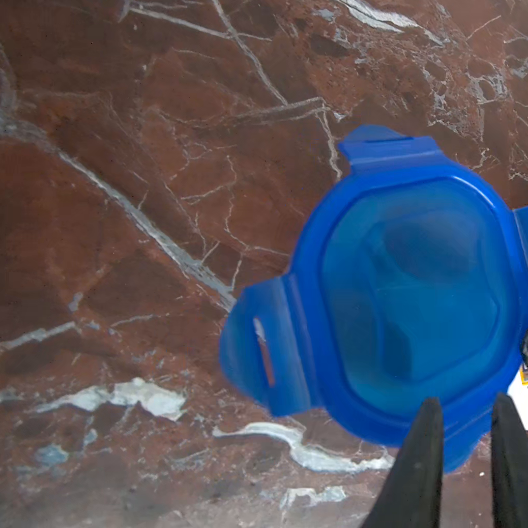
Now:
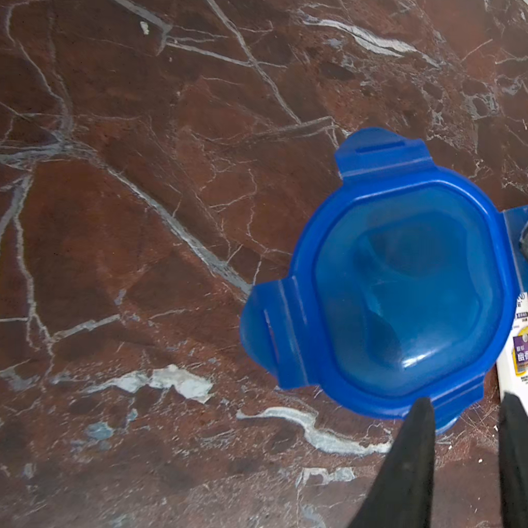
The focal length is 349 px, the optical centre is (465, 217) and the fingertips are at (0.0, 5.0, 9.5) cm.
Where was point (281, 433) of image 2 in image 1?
[263, 451]
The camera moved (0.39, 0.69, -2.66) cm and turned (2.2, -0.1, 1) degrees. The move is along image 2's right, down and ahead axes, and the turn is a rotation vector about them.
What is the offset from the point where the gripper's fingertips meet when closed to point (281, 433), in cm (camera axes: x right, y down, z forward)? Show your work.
Match in image 1: (263, 451)
Lens distortion: small
Without the rotation = (263, 451) rotated by (-2.2, 0.1, -1) degrees = (263, 474)
Shift in y = 474 - 433 = 41 px
Pixels from centre = 474 - 217 = 257 px
Depth = (focal length * move down - pixels from centre * move ahead) / shift = (349 * 0.69 - 257 * (-2.66)) / 41 = (240.81 - (-683.62)) / 41 = 924.43 / 41 = 22.5 cm
Right of the camera ~ -11.9 cm
Down from the camera ~ 13.1 cm
From the fingertips = (right, down, depth) - fingertips = (-11.9, 13.1, 22.5) - (0.0, 5.0, 9.5) = (-11.9, 8.1, 13.0) cm
Is that point where the fingertips would close? no
